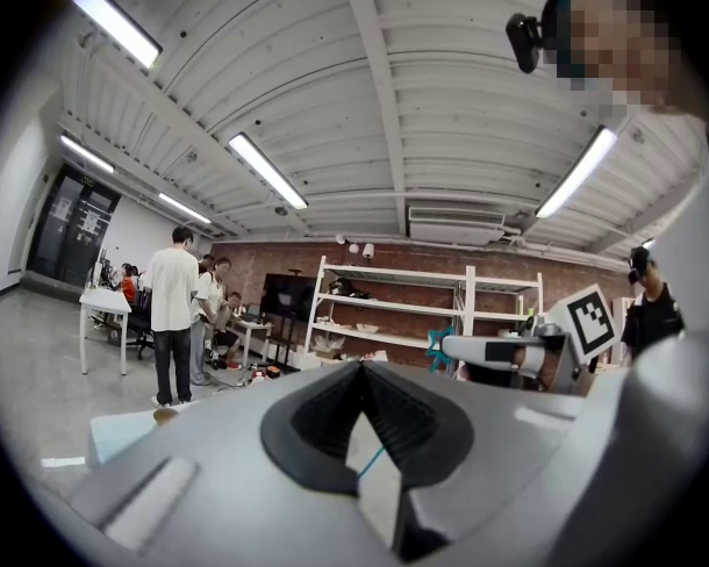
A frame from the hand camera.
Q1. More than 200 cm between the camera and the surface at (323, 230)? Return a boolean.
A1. true

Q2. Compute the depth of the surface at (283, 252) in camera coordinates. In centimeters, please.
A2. 356.0 cm

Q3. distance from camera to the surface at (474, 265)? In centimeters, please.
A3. 246.2 cm

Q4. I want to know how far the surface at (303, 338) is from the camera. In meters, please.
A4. 2.972 m

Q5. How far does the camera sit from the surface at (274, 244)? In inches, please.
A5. 145.3 in

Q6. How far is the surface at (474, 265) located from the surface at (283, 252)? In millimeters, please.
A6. 3630 mm

